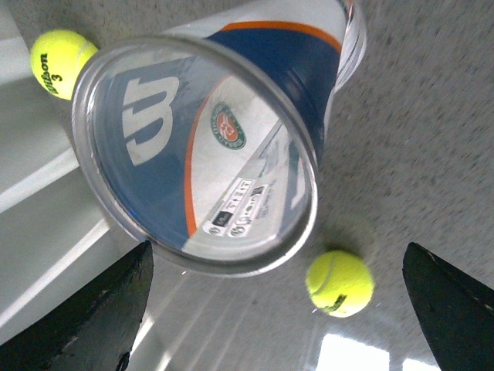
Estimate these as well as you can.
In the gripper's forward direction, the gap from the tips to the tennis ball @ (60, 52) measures 25 centimeters.
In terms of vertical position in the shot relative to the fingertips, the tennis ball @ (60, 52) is further up.
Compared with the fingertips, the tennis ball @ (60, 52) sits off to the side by 19 centimeters to the left.
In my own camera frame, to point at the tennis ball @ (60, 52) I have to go up.
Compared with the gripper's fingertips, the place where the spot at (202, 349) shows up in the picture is lower.
